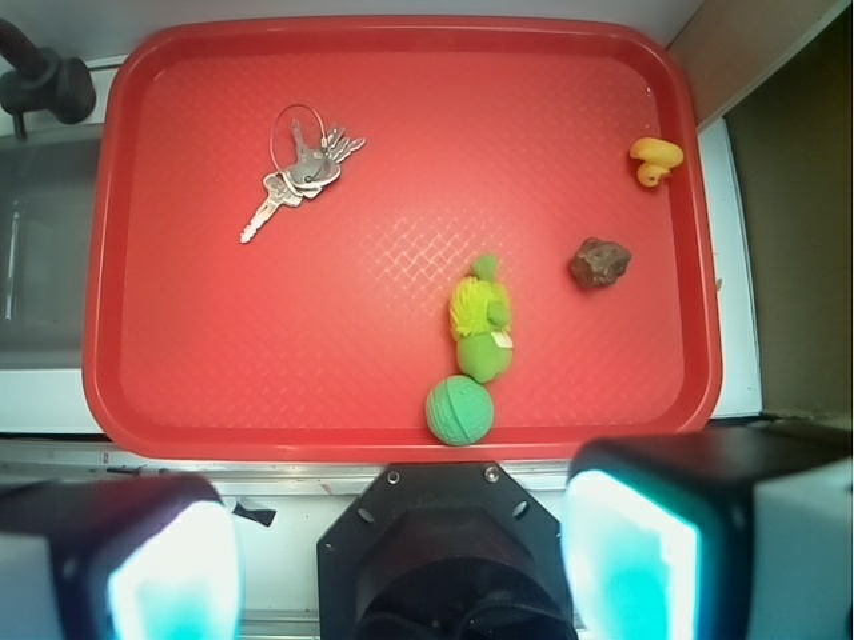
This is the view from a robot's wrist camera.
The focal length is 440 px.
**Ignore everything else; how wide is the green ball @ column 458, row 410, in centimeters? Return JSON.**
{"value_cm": 3.9}

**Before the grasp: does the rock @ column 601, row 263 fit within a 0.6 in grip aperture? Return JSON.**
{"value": false}

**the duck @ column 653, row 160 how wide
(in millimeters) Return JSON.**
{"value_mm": 28}

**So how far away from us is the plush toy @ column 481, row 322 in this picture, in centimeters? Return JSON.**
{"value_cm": 25.5}

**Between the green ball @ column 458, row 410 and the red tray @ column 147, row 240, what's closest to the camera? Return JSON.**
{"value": "green ball"}

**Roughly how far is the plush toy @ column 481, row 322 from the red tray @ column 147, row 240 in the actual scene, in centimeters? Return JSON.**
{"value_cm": 22.9}

